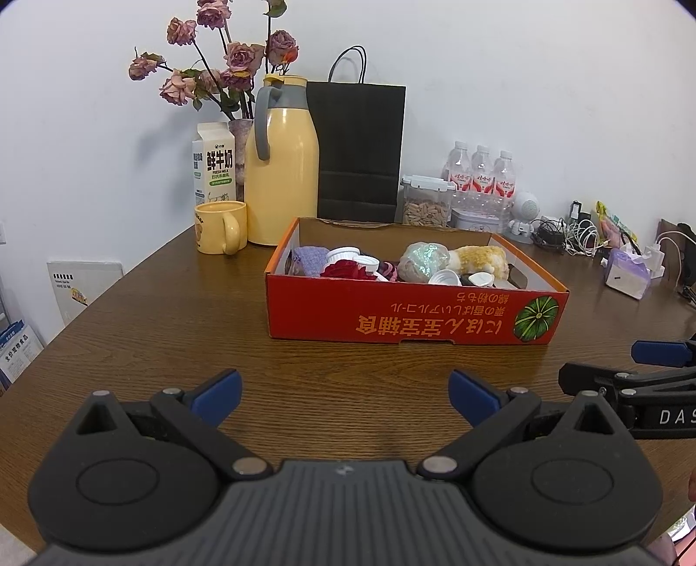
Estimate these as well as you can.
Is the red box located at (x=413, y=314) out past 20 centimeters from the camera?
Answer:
Yep.
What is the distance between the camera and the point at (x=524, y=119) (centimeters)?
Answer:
68.5 centimeters.
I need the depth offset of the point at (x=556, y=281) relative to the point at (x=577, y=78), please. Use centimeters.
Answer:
-27.8 centimeters.
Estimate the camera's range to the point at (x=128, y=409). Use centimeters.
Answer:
7.9 centimeters.
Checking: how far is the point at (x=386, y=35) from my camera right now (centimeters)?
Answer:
60.5 centimeters.
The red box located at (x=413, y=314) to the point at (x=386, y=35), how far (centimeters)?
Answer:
70.9 centimeters.
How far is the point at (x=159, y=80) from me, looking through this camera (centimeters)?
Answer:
63.5 centimeters.
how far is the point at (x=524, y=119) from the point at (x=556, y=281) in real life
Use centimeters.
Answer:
61.5 centimeters.
